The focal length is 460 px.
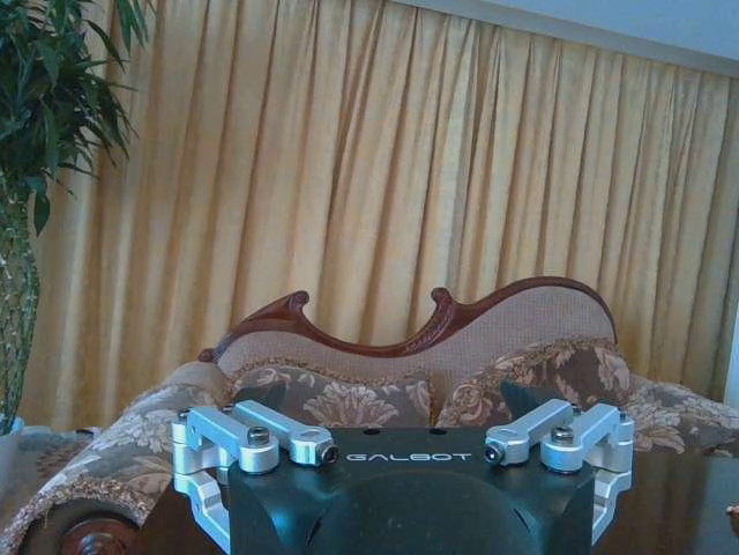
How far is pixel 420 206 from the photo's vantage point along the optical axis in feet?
7.64

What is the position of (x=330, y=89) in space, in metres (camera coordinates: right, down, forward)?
(-0.198, -0.956, 2.236)

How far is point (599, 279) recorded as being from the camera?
2522 millimetres

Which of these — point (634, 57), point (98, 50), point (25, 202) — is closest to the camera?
point (25, 202)

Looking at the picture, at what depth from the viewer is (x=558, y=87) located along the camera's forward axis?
2456mm

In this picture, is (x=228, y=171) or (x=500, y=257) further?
(x=500, y=257)

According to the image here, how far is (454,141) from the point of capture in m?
2.33

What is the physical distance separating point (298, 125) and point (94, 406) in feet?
5.47

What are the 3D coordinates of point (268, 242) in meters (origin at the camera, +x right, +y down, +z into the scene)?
(-0.506, -0.205, 2.249)

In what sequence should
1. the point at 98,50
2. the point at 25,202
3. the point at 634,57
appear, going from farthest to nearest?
the point at 634,57
the point at 98,50
the point at 25,202

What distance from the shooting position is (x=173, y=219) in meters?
2.16

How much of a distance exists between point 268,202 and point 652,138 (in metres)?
2.17

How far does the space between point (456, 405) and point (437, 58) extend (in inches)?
68.31

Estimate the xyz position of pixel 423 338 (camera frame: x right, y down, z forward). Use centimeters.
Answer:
(20.9, 21.8, 183.2)

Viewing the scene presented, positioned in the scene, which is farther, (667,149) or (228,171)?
(667,149)

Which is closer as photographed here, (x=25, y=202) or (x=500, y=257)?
(x=25, y=202)

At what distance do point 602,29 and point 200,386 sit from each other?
2.44 metres

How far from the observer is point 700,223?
8.587ft

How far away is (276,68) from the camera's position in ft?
7.21

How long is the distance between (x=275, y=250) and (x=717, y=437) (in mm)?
1854

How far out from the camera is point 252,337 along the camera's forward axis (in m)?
1.70

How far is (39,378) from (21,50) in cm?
144.0

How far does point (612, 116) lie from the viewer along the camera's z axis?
2.50 m
